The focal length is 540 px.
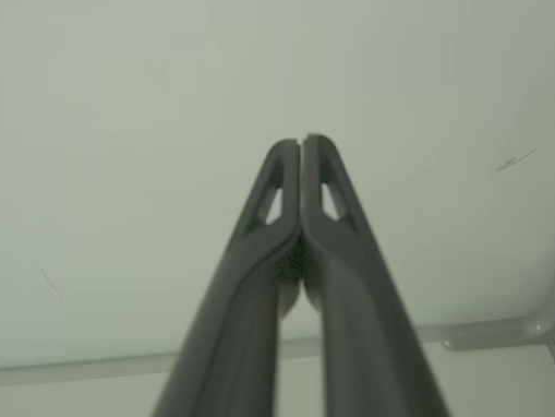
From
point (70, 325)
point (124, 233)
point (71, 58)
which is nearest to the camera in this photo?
point (71, 58)

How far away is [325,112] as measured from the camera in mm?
636

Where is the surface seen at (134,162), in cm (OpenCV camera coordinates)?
(-17.6, -5.8, 66.4)

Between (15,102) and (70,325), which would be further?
(70,325)

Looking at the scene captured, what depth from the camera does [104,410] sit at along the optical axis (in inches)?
34.68

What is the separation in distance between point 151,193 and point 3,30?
0.265m

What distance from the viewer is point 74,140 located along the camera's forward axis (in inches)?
24.90

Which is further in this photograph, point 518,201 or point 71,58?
point 518,201

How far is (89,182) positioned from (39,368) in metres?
0.420

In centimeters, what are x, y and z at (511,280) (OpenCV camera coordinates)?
(37.4, 11.1, 88.3)

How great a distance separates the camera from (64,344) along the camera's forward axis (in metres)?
0.906

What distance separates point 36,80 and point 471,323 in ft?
2.505

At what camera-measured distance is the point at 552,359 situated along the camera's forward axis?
2.909ft

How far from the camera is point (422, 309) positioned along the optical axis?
915 mm

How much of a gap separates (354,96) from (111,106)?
0.281 meters

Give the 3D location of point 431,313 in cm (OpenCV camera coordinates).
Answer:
(25.4, 17.0, 92.3)

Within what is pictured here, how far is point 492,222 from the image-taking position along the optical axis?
0.789 metres

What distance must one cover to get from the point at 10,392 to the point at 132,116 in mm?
559

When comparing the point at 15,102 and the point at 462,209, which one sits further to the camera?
the point at 462,209

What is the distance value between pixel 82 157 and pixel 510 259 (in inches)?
25.32

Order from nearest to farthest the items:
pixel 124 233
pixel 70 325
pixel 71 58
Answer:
pixel 71 58 → pixel 124 233 → pixel 70 325

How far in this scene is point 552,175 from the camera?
73.6 cm

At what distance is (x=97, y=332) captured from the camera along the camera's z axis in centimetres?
89.5
